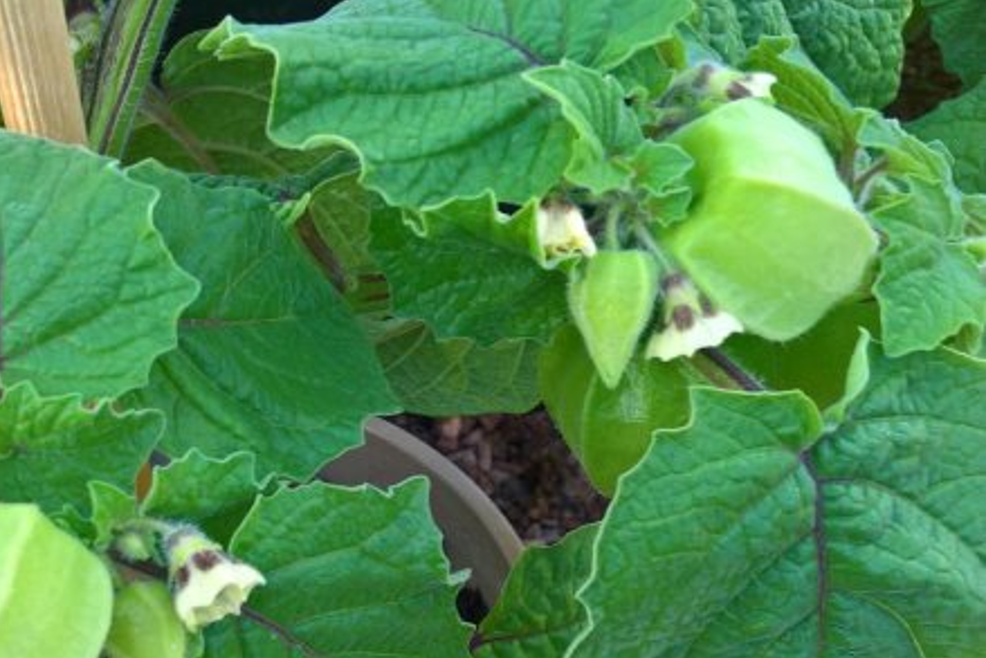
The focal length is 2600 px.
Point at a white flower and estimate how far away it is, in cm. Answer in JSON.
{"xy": [207, 580], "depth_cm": 35.7}
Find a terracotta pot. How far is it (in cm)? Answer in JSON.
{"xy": [448, 501], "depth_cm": 56.2}
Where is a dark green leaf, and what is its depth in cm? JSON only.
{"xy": [7, 266], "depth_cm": 37.9}
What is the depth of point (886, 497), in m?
0.388
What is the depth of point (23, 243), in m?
0.379
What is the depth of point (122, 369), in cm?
37.7
